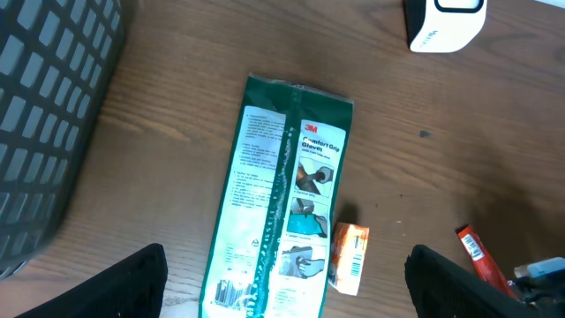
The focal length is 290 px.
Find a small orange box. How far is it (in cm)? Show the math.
Position in the image: (350, 242)
Opposite edges: (340, 292), (353, 224)
Size in the image = sqrt((353 - 340)^2 + (292 - 224)^2) = 69 px
Actual size: about 7.4 cm
Depth = focal length * actual size / size in the image = 290 * 7.4 / 69 = 31.1 cm
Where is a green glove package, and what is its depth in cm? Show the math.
Position in the image: (271, 242)
Opposite edges: (222, 195), (332, 216)
Size in the image = sqrt((332 - 222)^2 + (216 - 195)^2) = 112 px
Actual size: about 12.8 cm
Depth = focal length * actual size / size in the image = 290 * 12.8 / 112 = 33.1 cm
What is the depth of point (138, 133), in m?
0.36
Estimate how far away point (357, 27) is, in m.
0.42
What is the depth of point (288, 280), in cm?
31.3
